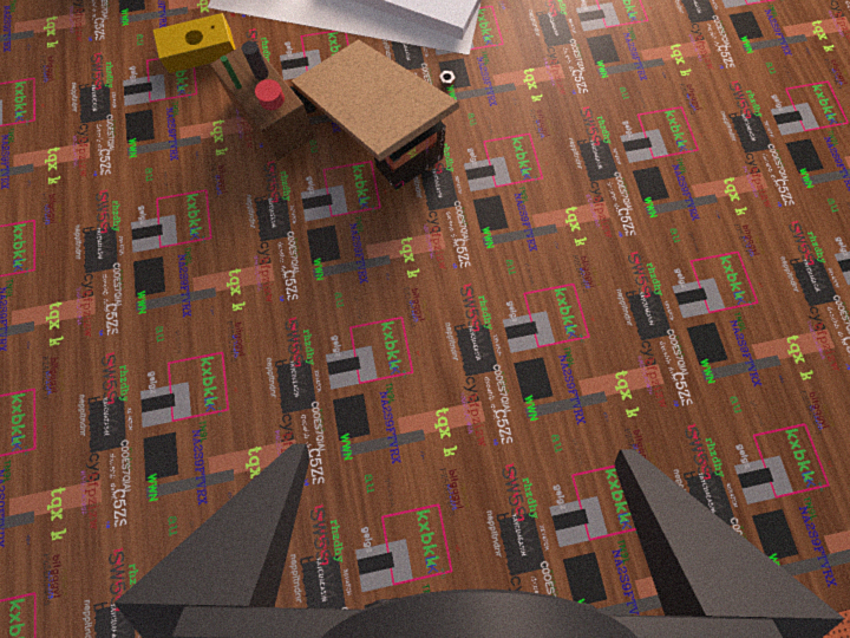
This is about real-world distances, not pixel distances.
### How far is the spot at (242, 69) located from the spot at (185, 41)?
9.3 centimetres

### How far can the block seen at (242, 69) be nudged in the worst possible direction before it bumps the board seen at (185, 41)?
3.9 centimetres

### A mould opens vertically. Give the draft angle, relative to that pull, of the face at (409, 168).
0°

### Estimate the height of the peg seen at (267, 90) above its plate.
1.1 centimetres

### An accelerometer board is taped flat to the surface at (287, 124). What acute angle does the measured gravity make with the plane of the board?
0°

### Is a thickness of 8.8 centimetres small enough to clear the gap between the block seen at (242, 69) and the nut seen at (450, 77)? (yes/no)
Yes

